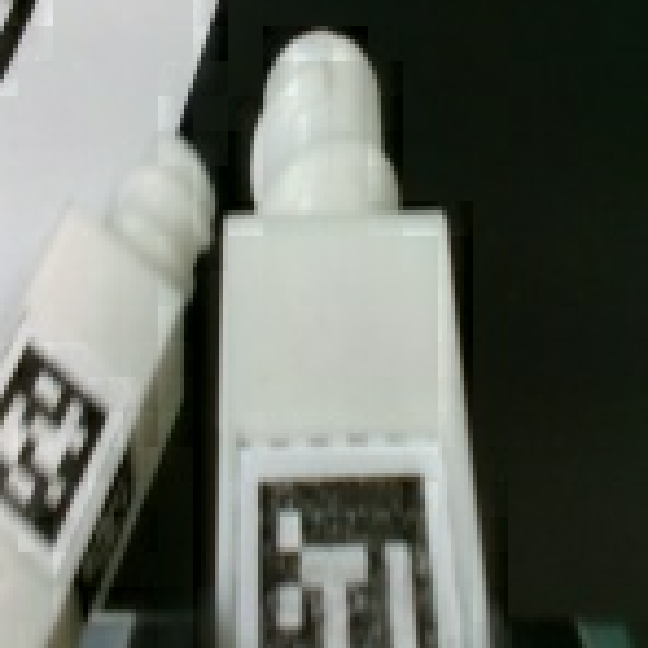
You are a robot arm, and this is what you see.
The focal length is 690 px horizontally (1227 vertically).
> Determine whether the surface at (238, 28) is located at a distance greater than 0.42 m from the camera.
No.
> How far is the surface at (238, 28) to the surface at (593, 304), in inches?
4.8 in.
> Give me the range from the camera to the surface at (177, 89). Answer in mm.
211 mm.
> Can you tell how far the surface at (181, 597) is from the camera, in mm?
168 mm.
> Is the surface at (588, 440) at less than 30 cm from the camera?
Yes.
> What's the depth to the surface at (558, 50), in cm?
24.6 cm.
